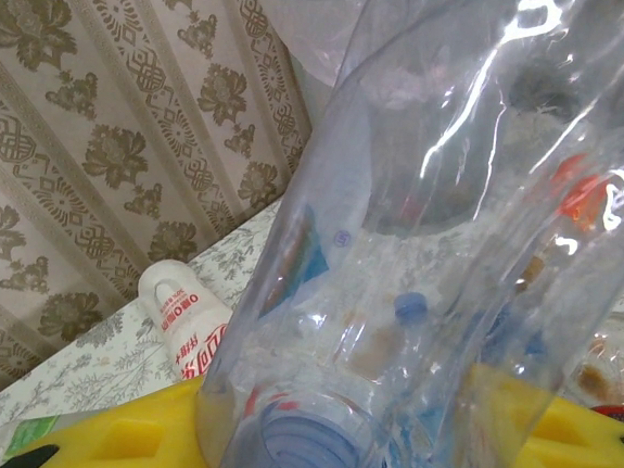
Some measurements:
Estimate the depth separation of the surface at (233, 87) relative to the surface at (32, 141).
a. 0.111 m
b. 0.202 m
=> a.
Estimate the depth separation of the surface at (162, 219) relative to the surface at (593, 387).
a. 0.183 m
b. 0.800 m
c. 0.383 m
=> a.
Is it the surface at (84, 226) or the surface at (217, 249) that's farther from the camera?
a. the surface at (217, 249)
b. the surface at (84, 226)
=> a.
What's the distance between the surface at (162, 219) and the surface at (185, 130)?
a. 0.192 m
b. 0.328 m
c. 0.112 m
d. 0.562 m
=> c.
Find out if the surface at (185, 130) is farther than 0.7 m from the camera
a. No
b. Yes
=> a.
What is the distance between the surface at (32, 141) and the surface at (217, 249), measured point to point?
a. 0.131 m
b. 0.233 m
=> b.
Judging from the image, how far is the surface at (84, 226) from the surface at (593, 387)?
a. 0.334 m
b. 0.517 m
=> b.
